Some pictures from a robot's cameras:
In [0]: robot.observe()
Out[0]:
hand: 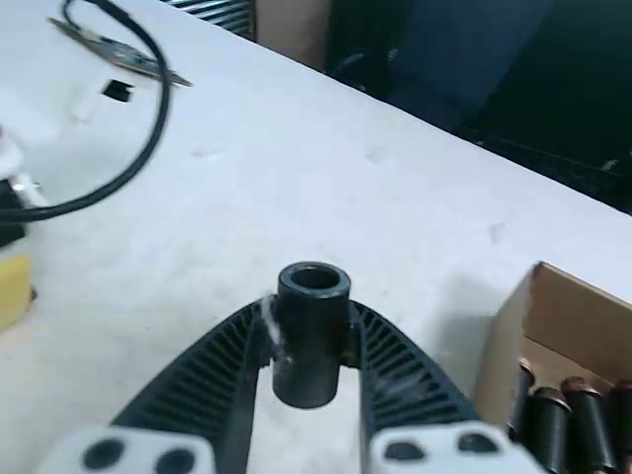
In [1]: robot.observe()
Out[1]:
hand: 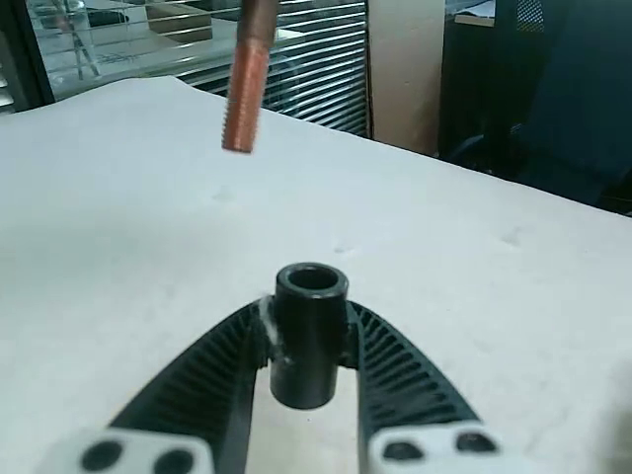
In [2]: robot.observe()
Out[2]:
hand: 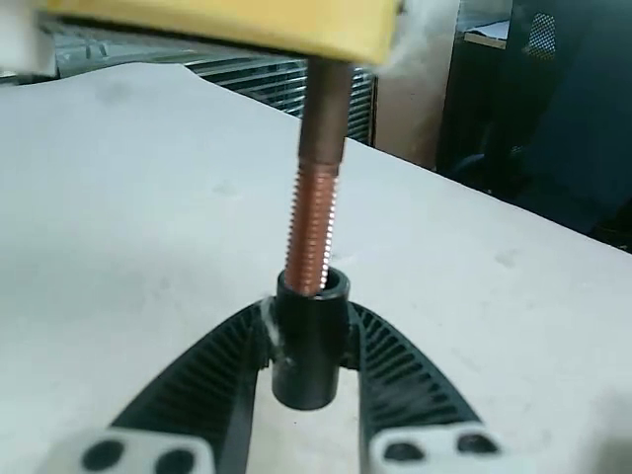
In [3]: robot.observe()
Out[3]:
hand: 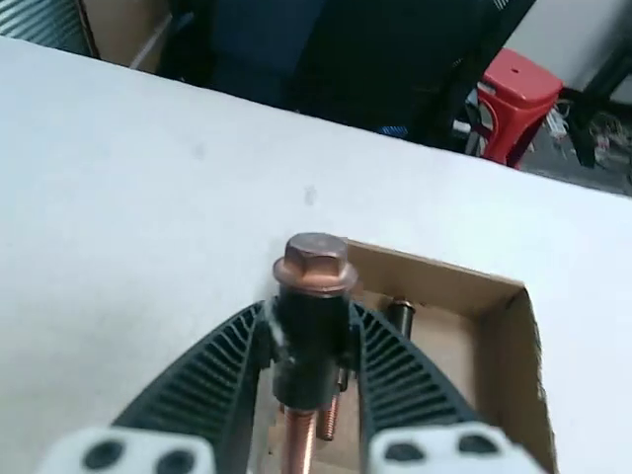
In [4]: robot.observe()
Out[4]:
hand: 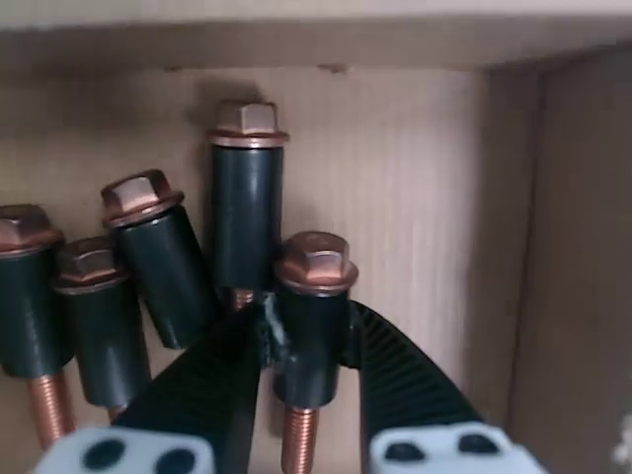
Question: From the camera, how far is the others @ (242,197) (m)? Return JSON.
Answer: {"result_m": 0.125}

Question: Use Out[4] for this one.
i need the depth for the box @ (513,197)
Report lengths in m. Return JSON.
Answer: {"result_m": 0.143}

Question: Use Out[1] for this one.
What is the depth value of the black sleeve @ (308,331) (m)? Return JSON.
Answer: {"result_m": 0.122}

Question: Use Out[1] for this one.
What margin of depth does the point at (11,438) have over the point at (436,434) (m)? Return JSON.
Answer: {"result_m": 0.134}

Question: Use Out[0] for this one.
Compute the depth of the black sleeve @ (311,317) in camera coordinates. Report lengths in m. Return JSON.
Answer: {"result_m": 0.117}

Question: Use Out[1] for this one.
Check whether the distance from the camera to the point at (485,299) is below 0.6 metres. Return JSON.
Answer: {"result": true}

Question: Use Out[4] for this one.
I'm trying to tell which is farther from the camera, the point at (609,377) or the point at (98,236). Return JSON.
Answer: {"result": "point at (98,236)"}

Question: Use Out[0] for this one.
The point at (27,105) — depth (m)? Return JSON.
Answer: {"result_m": 0.313}

